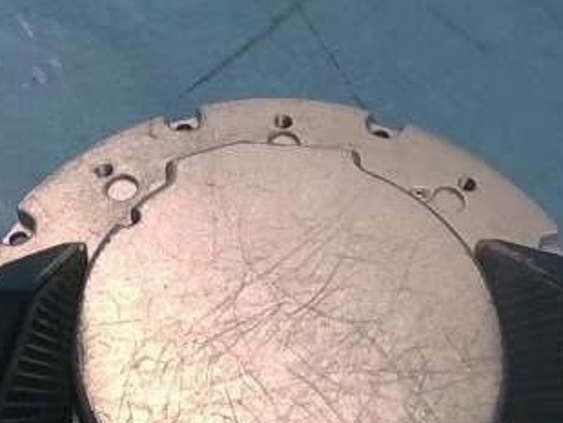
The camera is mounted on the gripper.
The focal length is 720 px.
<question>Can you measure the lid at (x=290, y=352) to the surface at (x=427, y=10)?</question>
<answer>15.2 cm</answer>
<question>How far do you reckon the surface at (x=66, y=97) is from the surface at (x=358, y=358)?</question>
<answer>10.8 cm</answer>
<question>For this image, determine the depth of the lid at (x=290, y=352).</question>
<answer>9.4 cm</answer>
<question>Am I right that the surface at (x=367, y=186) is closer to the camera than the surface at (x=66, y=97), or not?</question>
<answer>yes</answer>
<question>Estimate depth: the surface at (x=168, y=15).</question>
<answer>19.3 cm</answer>
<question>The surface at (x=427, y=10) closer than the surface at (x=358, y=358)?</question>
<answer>no</answer>
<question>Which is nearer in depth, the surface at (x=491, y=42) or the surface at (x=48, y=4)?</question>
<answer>the surface at (x=48, y=4)</answer>
